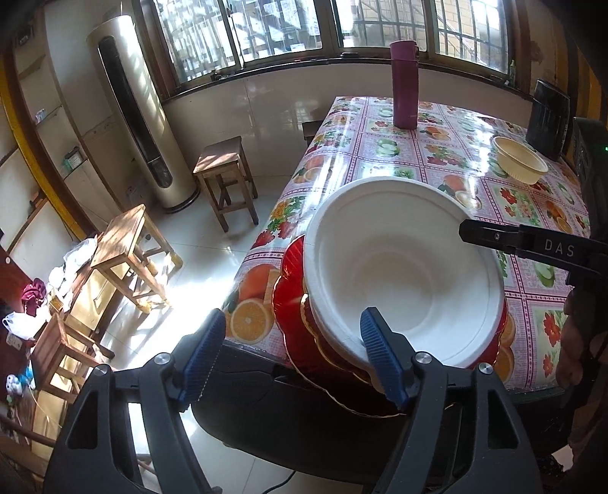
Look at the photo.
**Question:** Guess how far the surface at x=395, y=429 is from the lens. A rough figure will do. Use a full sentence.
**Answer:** The surface at x=395, y=429 has a depth from the camera of 127 mm.

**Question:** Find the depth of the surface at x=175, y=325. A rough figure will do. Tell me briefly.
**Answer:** The surface at x=175, y=325 is at a depth of 1085 mm.

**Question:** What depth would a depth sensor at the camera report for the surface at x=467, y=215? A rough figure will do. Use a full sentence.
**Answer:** Looking through the camera, the surface at x=467, y=215 is about 148 mm away.

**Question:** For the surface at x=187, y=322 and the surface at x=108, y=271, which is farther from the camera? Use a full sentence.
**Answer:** Between the surface at x=187, y=322 and the surface at x=108, y=271, the one lying at greater depth is the surface at x=187, y=322.

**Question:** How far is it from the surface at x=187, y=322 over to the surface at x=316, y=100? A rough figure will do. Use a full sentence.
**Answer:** The estimated distance from the surface at x=316, y=100 to the surface at x=187, y=322 is 1497 mm.

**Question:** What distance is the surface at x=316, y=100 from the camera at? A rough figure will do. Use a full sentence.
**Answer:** Relative to the camera, the surface at x=316, y=100 sits at a depth of 1256 mm.

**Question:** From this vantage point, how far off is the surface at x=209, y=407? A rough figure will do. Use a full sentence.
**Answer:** The image puts the surface at x=209, y=407 at a depth of 162 mm.

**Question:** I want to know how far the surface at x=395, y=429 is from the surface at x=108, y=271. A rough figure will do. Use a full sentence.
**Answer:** The 3D distance between the surface at x=395, y=429 and the surface at x=108, y=271 comes to 1238 mm.

